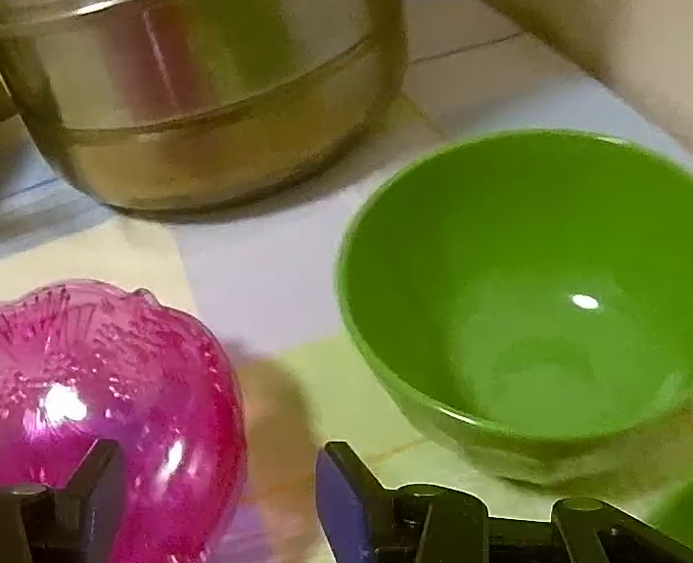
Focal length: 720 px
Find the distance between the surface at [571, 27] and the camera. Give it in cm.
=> 48.5
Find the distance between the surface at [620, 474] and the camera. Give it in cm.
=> 26.6
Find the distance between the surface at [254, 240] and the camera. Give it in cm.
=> 40.2
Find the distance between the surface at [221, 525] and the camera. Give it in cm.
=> 23.2
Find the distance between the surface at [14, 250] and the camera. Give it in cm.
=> 43.5
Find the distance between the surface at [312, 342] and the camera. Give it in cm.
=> 34.2
